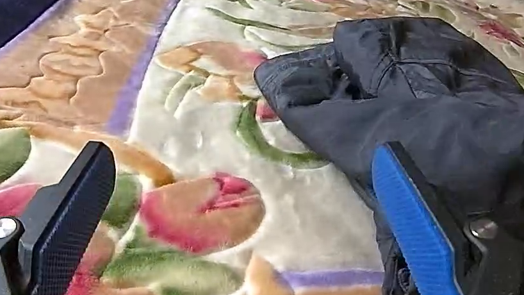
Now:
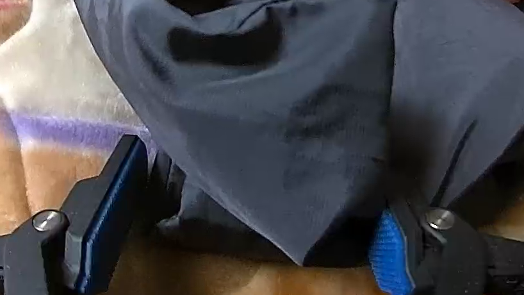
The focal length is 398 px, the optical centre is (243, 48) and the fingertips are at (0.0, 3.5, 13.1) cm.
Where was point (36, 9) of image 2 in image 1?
[267, 201]
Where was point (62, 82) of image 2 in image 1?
[305, 249]
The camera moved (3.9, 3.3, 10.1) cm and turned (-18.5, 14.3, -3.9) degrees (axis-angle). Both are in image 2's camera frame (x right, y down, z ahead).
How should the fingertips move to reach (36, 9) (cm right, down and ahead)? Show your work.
Match in image 1: (267, 201)
Lens distortion: too large to triangulate
Depth by eye ≈ 15.5 cm
Right of the camera ≈ -8.9 cm
Down from the camera ≈ -1.7 cm
Offset = (right, down, depth) − fingertips = (-8.9, -1.7, 15.5) − (0.0, 3.5, 13.1) = (-8.9, -5.2, 2.4) cm
Would the fingertips close on that exact spot? no
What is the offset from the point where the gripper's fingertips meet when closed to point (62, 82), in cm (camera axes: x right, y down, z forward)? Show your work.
Match in image 1: (305, 249)
Lens distortion: too large to triangulate
Depth by eye ≈ 12.8 cm
Right of the camera ≈ -6.3 cm
Down from the camera ≈ 1.2 cm
Offset = (right, down, depth) − fingertips = (-6.3, 1.2, 12.8) − (0.0, 3.5, 13.1) = (-6.3, -2.3, -0.3) cm
Would the fingertips close on that exact spot? no
